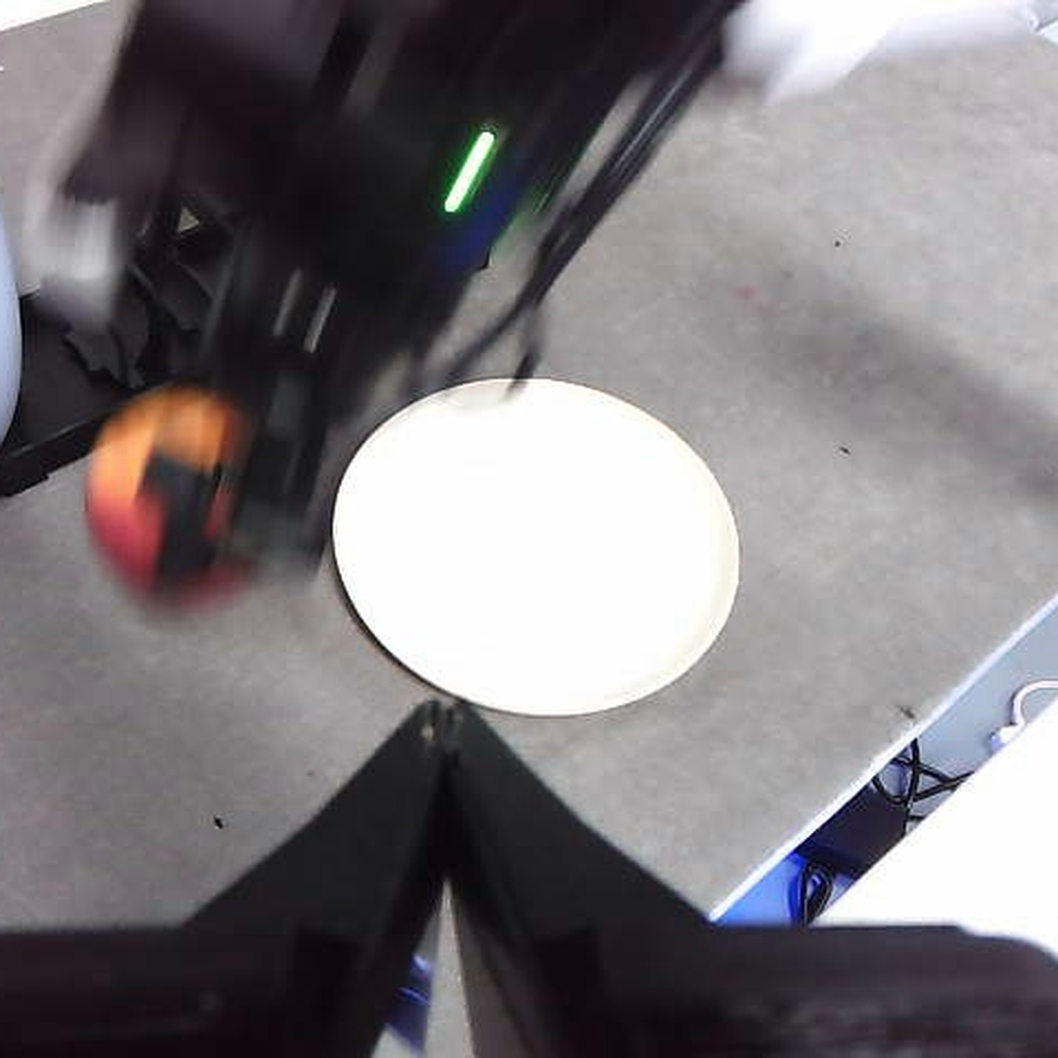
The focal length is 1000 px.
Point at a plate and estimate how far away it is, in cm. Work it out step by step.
Position in the image: (538, 549)
Edges: (336, 547), (737, 547)
Size in pixels = 737 - 336 = 401 px
Actual size: about 20.4 cm
Distance = focal length * actual size / size in pixels = 1000 * 20.4 / 401 = 50.9 cm
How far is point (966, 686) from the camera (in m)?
0.494
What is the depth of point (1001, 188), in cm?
71.9
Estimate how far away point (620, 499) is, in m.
0.535
